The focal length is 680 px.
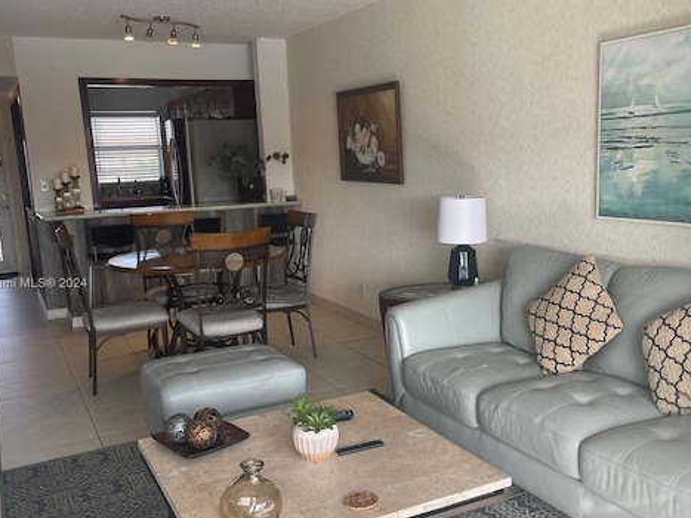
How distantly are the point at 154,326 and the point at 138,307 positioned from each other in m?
0.17

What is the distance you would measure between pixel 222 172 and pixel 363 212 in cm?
250

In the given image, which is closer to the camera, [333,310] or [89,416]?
[89,416]

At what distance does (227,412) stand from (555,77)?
2.29m

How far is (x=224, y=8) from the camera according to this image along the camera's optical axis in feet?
16.7

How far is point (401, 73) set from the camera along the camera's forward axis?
477 centimetres

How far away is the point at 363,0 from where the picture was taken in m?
4.93

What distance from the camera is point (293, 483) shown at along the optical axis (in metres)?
1.98

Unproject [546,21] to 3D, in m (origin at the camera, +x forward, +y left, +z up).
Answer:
(3.47, -1.02, 1.20)

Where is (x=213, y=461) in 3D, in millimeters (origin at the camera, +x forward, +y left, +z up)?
(2155, 416, -640)

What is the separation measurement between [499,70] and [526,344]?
160 centimetres

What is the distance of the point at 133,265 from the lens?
4265 mm

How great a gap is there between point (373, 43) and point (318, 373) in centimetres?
246

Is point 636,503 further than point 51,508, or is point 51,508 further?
point 51,508

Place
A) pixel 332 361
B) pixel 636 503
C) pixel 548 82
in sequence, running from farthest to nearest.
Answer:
1. pixel 332 361
2. pixel 548 82
3. pixel 636 503

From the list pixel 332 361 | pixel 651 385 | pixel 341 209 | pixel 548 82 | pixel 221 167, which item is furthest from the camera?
pixel 221 167

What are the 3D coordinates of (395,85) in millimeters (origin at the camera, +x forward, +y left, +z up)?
(4788, -353, 1209)

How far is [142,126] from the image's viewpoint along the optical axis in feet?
32.8

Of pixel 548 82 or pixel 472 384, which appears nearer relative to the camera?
pixel 472 384

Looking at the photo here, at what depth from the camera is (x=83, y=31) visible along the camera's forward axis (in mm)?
5917

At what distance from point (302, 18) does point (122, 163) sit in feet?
17.3

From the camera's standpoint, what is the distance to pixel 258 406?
9.93 feet

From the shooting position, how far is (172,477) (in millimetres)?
2049
